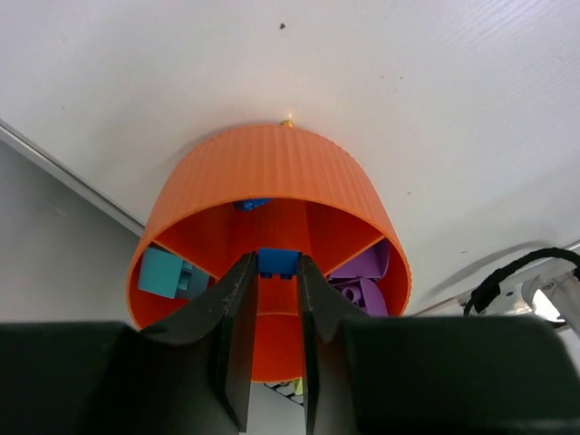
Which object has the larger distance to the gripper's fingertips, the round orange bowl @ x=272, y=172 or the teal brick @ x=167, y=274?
the teal brick
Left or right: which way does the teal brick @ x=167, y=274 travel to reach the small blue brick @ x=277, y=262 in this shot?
right
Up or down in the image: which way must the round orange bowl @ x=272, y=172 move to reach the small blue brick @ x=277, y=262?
down
